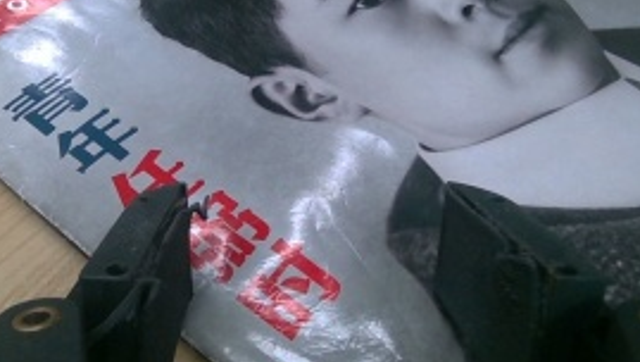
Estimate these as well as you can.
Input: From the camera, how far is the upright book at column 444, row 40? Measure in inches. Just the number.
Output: no upright book in this image
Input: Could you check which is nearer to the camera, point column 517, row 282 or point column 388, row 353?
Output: point column 517, row 282
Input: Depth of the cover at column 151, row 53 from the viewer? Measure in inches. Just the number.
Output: 5.4
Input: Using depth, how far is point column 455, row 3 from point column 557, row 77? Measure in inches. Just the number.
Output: 1.4
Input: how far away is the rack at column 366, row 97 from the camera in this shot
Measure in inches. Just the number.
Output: rack not found
